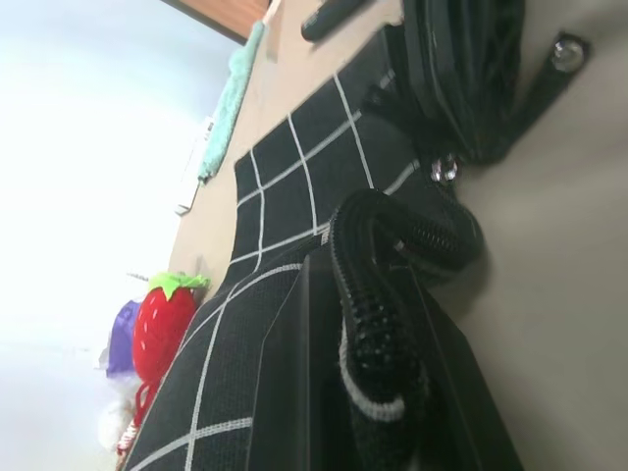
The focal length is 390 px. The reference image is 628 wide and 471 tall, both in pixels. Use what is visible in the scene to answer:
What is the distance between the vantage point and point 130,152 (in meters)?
0.77

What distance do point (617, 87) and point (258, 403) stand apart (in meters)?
0.11

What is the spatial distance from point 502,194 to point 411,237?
0.04m

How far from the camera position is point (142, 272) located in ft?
2.19

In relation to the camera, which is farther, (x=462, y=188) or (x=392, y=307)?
(x=462, y=188)

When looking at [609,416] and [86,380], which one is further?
[86,380]

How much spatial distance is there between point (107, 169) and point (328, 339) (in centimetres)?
78.2

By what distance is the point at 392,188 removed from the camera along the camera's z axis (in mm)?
139

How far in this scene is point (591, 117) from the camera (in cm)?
10.0

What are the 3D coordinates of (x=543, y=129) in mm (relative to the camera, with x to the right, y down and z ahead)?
(68, -32, 112)

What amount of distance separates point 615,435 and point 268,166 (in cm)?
18.9

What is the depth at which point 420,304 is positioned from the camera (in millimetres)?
74

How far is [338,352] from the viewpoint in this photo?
63mm

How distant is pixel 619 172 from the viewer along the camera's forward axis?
9.0 cm

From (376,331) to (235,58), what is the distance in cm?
71.7

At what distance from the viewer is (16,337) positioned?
1.737 ft

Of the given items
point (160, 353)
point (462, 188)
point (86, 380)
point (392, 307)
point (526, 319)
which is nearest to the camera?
point (392, 307)

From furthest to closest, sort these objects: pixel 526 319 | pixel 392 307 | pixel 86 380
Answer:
1. pixel 86 380
2. pixel 526 319
3. pixel 392 307

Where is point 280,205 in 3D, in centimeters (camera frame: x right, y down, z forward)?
(-1.8, -1.7, 21.1)

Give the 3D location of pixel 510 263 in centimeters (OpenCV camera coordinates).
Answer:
(5.5, 0.7, 10.7)

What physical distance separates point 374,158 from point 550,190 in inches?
2.56

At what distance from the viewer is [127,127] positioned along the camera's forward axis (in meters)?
0.79

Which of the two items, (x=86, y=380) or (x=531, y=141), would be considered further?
(x=86, y=380)
